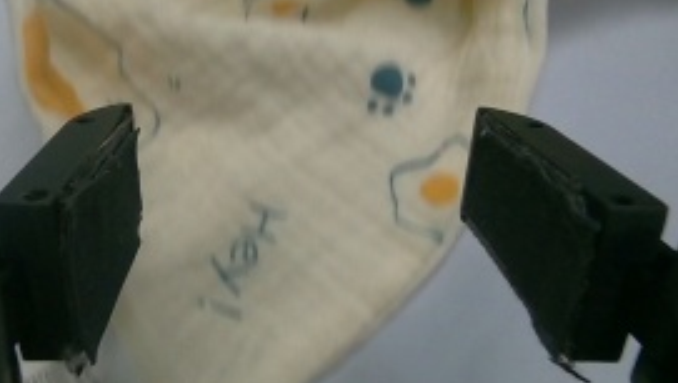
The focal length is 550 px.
Compare the depth of pixel <116, 168> and pixel <223, 111>; which is closer to the camera? Tell me briefly. pixel <116, 168>
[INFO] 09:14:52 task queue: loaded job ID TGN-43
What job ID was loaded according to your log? The job ID loaded was TGN-43.
Can you measure the cloth at <298, 46> to pixel <223, 111>? Answer in centimeters. Answer in a sentence. My estimate is 2.9 centimeters.
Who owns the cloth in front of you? I can't tell from the photo who owns it.
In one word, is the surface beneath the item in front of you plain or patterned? Plain
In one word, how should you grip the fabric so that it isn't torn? Gently
What's the distance to the cloth at <298, 46> from the camera position? Answer in centimeters. Tell me briefly. About 15.5 centimeters.
